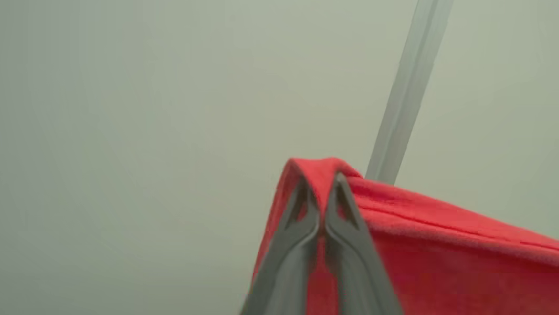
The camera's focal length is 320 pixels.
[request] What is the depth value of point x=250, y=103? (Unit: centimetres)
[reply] 40.6 centimetres
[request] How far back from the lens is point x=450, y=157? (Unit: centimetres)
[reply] 49.1 centimetres
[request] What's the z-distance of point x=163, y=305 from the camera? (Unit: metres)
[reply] 0.474 metres
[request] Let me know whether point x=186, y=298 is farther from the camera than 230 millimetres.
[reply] Yes
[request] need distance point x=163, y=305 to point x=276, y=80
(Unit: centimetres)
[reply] 35.9 centimetres
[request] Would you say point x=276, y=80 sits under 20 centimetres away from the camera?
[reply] No
